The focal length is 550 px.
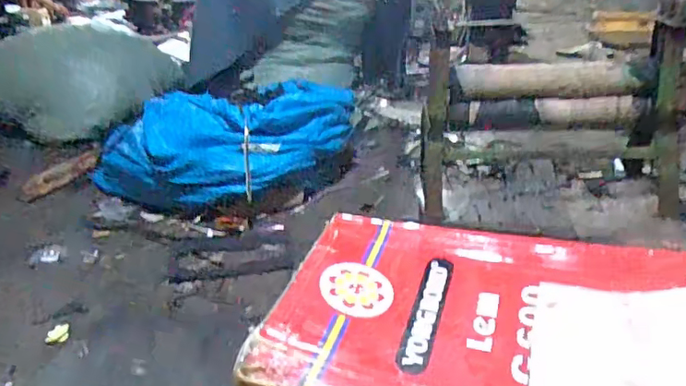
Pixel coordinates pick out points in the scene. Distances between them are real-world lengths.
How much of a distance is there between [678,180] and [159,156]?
131.5 cm

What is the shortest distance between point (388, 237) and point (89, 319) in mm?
855

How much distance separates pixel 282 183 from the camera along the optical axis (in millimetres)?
1448

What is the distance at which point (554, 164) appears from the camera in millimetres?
1476

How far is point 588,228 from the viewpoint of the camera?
145.5 cm

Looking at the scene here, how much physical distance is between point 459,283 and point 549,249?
98mm

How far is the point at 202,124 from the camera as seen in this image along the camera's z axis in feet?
4.584

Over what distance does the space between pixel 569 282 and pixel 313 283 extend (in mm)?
228

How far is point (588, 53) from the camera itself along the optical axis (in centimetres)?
218.1

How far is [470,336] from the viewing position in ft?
1.505

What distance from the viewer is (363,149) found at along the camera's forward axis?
182.8cm

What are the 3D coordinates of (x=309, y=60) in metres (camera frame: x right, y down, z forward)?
(-0.110, -0.431, 1.797)

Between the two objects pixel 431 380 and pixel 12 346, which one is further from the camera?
pixel 12 346

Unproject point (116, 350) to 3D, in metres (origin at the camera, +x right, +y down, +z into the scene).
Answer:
(-0.445, 0.309, 1.084)

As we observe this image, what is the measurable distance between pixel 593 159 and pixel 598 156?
0.015 meters

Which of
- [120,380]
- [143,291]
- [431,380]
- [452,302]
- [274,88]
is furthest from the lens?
[274,88]

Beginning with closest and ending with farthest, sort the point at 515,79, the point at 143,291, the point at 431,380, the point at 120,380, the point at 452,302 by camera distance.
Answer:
the point at 431,380 < the point at 452,302 < the point at 120,380 < the point at 143,291 < the point at 515,79

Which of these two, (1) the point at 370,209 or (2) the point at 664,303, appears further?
(1) the point at 370,209

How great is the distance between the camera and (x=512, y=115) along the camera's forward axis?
4.753 ft

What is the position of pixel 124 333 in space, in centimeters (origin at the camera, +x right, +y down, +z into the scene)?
(-44.5, 28.6, 112.1)

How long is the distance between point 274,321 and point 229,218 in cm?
96.3

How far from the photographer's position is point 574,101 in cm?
135.3

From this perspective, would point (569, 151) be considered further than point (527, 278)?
Yes
